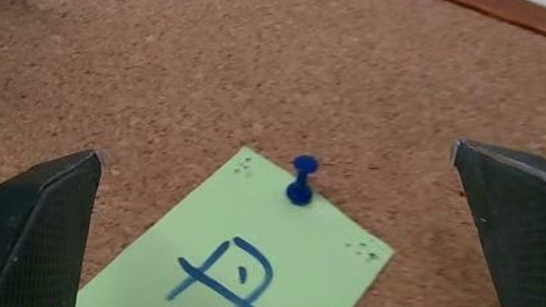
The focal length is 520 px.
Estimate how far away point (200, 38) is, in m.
0.198
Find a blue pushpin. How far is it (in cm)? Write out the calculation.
Pixel: (298, 190)
Opposite edges: (296, 203), (308, 154)
Size in the image = √((308 - 296)² + (203 - 154)²) = 50 px
Real size ≈ 1.4 cm
Depth = focal length × real size / size in the image = 520 × 1.4 / 50 = 14.6 cm
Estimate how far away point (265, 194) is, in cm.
14.7
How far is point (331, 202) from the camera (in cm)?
14.6
